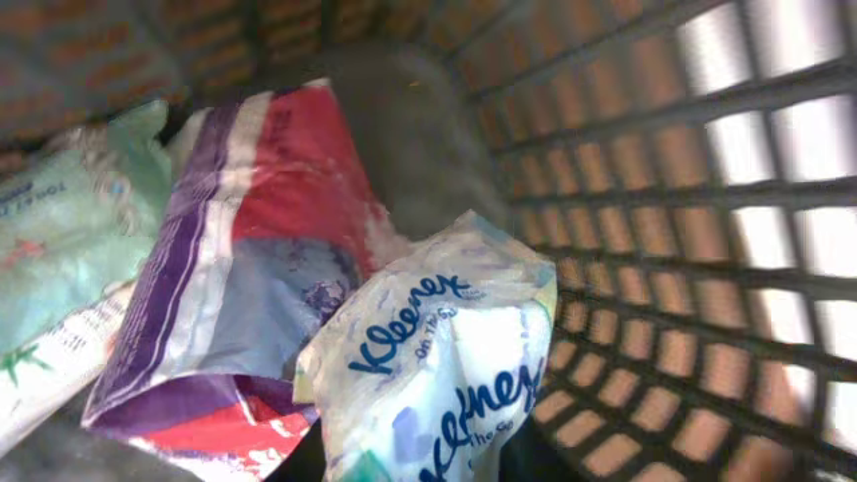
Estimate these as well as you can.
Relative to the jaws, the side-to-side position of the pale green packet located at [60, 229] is 15.0 cm left.
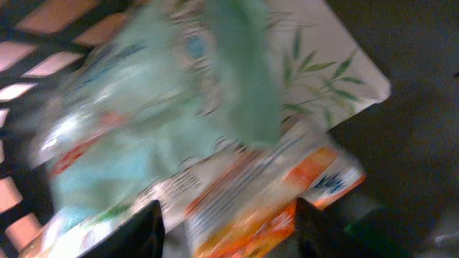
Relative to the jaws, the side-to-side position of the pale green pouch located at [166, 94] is 2.0 cm left.
